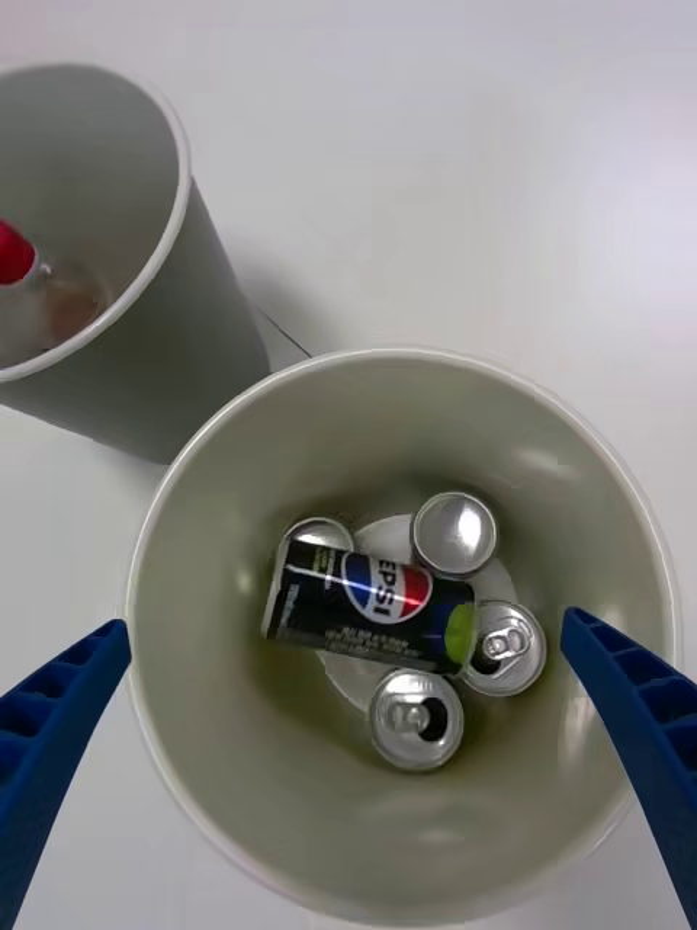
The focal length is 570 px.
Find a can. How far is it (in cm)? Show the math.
Location: (359, 605)
Edges: (270, 587), (474, 630)
Size in pixels = sqrt((474 - 270)^2 + (630 - 587)^2) = 208 px
Actual size ≈ 11.3 cm
Depth = focal length * actual size / size in pixels = 570 * 11.3 / 208 = 31.0 cm
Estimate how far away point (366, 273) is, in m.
0.52
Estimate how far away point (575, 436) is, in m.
0.24
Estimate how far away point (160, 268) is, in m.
0.28
